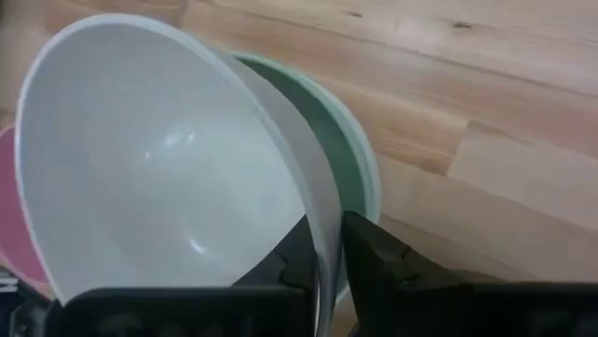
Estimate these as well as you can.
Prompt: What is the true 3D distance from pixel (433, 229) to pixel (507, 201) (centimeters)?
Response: 5.3 cm

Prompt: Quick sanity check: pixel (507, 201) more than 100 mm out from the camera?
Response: Yes

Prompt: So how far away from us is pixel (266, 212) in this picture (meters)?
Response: 0.161 m

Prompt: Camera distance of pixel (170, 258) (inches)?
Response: 6.7 in

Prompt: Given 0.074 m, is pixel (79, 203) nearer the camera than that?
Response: No

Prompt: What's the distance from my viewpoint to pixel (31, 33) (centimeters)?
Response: 35.2 cm

